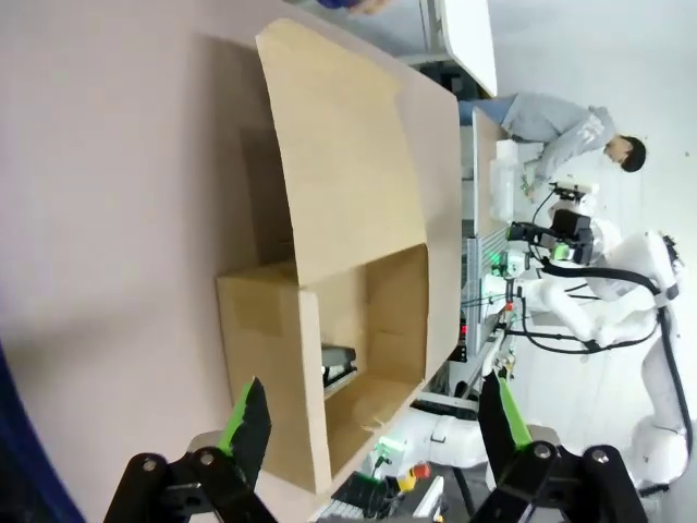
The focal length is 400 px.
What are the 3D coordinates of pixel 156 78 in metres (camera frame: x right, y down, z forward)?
(-0.139, -0.136, 0.238)

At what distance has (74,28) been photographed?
0.17m

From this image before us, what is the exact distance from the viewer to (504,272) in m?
1.96

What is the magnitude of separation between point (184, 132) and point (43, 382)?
7.98 inches

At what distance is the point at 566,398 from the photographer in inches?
121.48

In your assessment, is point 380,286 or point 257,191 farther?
point 380,286

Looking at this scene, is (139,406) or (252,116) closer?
(139,406)

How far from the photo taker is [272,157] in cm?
35.2

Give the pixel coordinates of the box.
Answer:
(349, 274)

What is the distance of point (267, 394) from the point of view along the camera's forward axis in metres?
0.30

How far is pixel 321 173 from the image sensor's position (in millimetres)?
285

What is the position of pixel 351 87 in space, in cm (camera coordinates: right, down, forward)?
(0.2, -16.8, 34.4)

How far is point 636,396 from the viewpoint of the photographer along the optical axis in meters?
2.71

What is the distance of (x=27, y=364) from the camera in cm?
17.4

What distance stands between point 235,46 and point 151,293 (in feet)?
0.71

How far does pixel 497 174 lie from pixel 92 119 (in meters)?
1.91

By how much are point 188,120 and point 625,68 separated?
324.2cm
